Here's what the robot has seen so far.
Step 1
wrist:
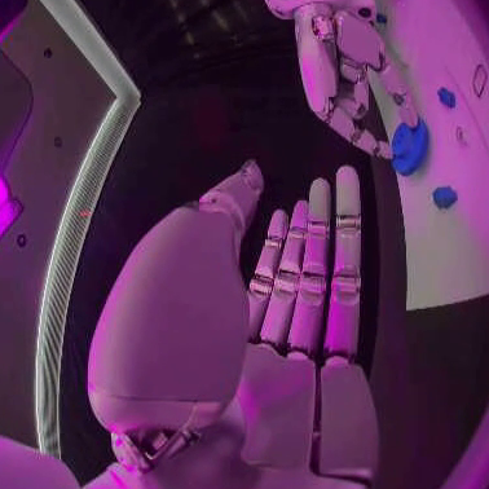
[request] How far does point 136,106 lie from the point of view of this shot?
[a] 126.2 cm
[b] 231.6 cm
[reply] a
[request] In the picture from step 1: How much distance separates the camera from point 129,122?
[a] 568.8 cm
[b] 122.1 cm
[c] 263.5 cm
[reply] b
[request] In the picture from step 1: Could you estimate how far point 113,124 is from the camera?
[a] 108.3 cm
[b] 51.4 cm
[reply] a
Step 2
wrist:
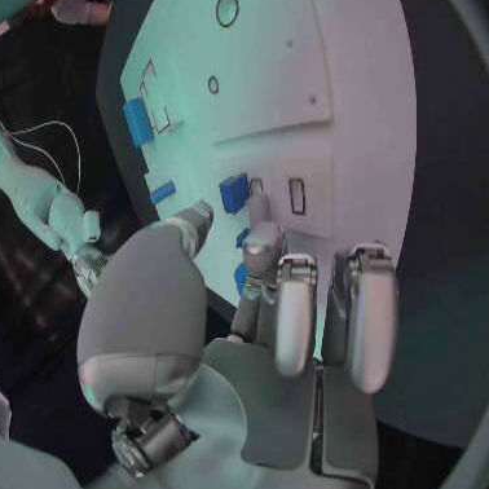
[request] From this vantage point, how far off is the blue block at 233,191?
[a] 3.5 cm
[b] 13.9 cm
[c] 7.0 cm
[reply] b
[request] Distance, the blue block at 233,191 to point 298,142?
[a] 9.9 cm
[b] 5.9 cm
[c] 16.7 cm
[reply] b
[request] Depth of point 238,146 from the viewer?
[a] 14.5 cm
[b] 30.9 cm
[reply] a
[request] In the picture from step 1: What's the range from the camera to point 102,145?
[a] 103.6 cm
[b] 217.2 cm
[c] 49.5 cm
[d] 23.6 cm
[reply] a
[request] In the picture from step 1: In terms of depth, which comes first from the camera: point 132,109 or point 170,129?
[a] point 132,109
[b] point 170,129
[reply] b
